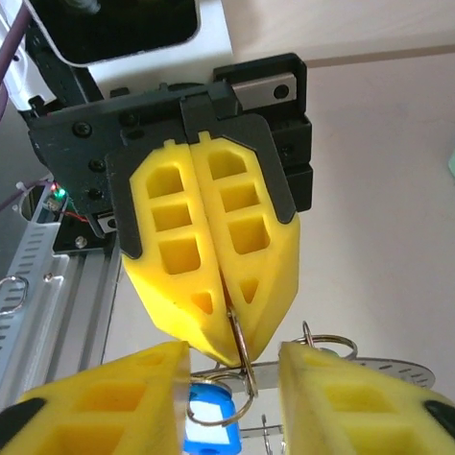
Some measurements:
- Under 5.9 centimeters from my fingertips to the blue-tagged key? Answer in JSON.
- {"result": true}
